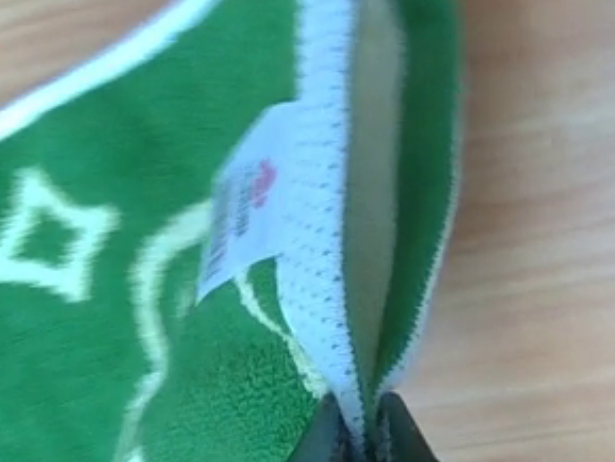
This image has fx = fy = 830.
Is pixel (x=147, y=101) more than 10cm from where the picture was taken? Yes.
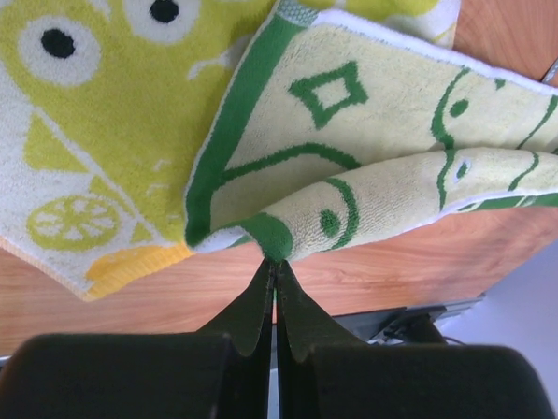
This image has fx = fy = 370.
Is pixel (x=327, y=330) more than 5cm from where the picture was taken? Yes.
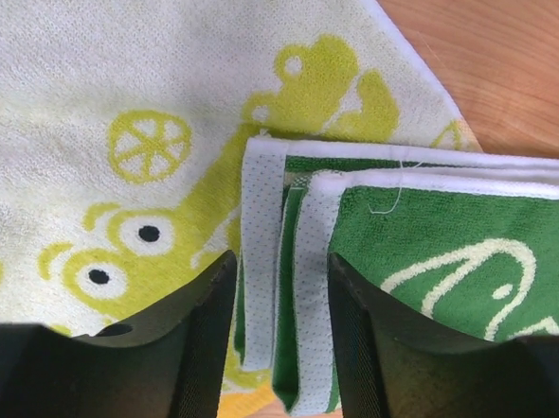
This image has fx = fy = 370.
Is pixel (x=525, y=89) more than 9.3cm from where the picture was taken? Yes.
